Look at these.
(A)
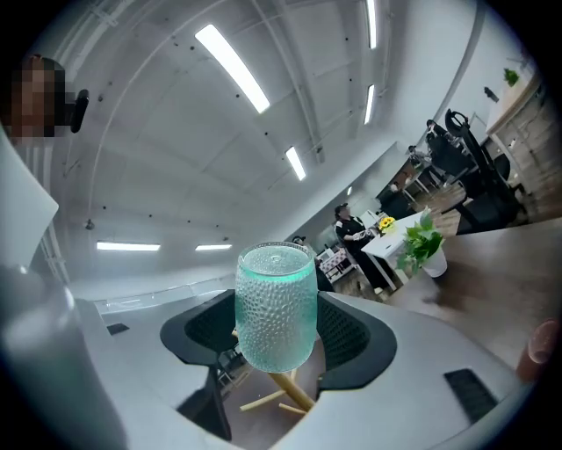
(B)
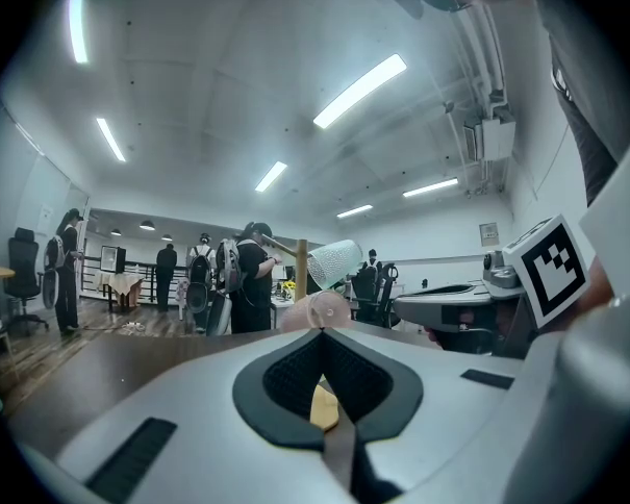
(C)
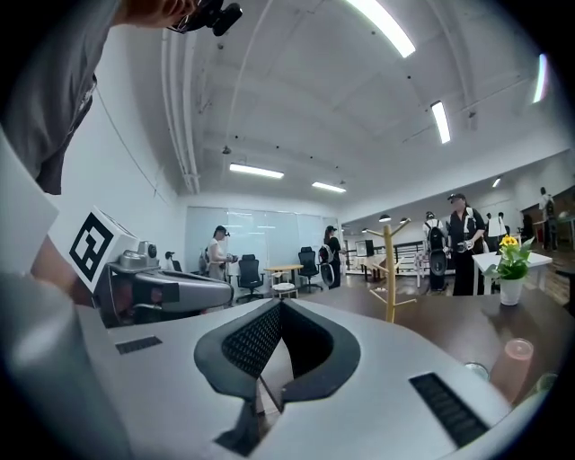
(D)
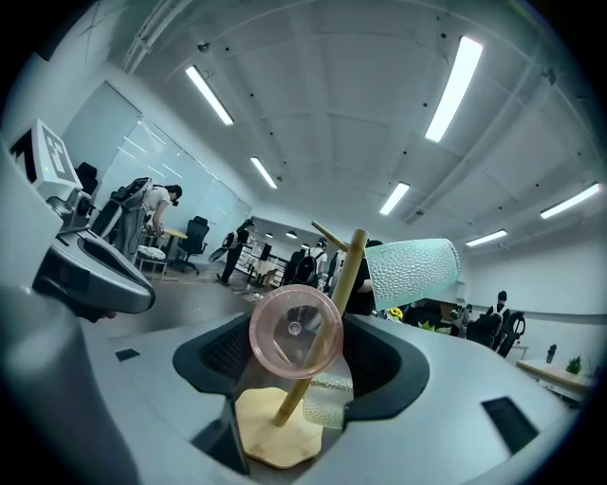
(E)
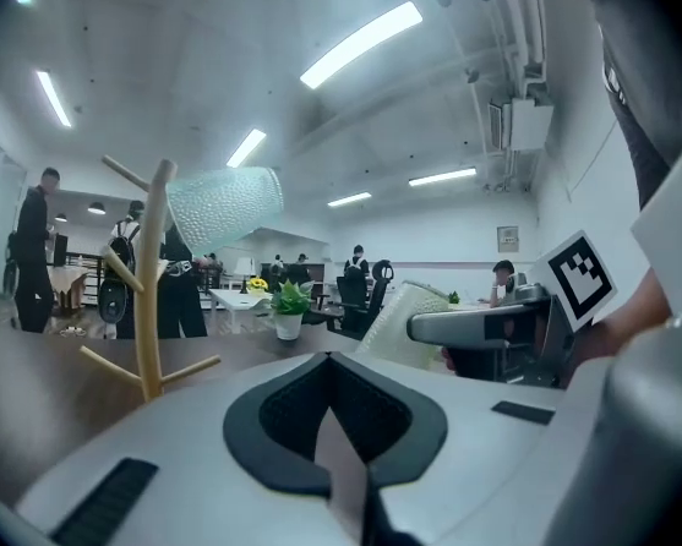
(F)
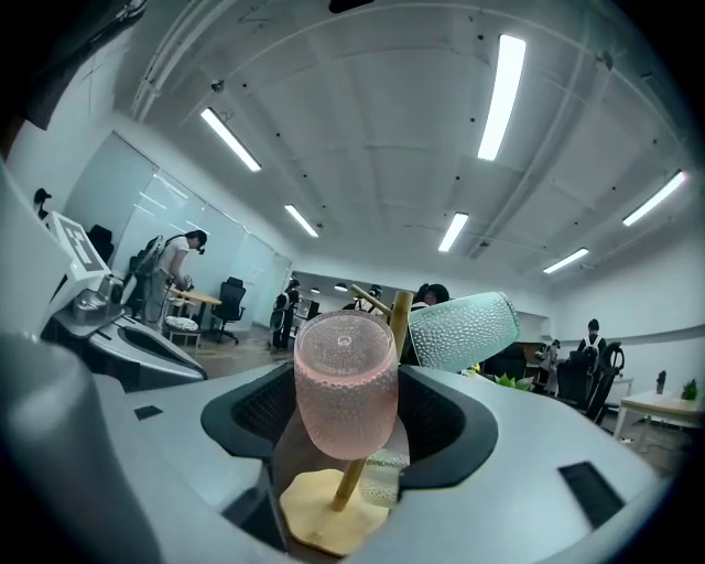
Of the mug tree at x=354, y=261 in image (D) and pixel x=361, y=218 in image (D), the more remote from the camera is pixel x=361, y=218 in image (D).
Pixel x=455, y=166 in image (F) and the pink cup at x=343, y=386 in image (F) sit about 3.27 m from each other.
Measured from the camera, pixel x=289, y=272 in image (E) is 2.58 m away.
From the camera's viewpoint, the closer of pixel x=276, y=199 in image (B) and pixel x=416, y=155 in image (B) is pixel x=416, y=155 in image (B).
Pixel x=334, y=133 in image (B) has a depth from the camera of 2.53 m.
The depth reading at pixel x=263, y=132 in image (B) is 2.56 m.
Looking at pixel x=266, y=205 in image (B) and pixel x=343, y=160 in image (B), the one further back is pixel x=266, y=205 in image (B).
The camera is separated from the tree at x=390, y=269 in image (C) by 0.29 m.
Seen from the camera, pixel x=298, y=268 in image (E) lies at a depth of 2.67 m.
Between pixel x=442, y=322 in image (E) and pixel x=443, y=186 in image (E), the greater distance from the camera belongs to pixel x=443, y=186 in image (E).
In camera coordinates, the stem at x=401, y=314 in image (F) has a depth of 0.18 m.
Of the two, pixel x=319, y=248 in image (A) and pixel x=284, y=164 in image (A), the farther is pixel x=319, y=248 in image (A).
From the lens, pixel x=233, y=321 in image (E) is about 1.12 m away.
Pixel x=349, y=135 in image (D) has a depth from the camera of 2.39 m.
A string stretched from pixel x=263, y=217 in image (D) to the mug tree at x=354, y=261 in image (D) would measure 5.12 m.
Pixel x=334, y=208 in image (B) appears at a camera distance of 5.42 m.
